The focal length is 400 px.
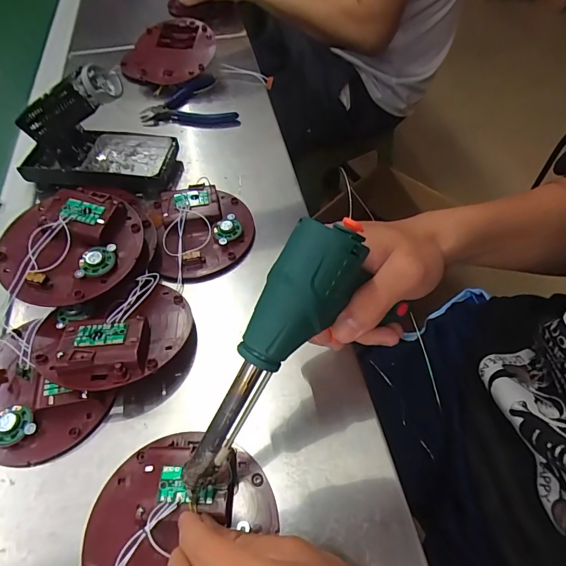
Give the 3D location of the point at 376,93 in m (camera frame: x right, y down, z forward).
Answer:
(0.205, -0.414, 0.877)

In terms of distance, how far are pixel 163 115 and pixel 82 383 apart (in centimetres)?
40.5

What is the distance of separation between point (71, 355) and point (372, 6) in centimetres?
70.3

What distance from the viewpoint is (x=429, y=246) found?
26.8 centimetres

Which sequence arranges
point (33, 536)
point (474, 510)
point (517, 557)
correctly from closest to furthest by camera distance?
1. point (33, 536)
2. point (517, 557)
3. point (474, 510)

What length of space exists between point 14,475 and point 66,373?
80 mm

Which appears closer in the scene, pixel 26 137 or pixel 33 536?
pixel 33 536

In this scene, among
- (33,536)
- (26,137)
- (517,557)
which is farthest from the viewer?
(26,137)

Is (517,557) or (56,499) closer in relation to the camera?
(56,499)

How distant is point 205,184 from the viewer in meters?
0.437

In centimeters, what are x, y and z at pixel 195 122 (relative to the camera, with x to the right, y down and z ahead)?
(-12.0, -22.0, 55.0)

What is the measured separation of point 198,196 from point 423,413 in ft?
1.093

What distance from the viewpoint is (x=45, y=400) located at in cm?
29.6

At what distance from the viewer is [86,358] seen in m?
0.288

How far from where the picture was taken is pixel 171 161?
47.4cm

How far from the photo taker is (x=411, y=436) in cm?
42.5

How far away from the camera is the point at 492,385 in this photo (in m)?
0.351

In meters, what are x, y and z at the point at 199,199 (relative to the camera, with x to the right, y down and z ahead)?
(-0.088, -0.087, 0.420)

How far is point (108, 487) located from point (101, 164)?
0.354 m

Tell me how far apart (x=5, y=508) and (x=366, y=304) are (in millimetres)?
281

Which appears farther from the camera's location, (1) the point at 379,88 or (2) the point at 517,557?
(1) the point at 379,88

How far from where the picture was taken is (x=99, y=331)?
0.305m

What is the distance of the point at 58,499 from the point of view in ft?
0.911
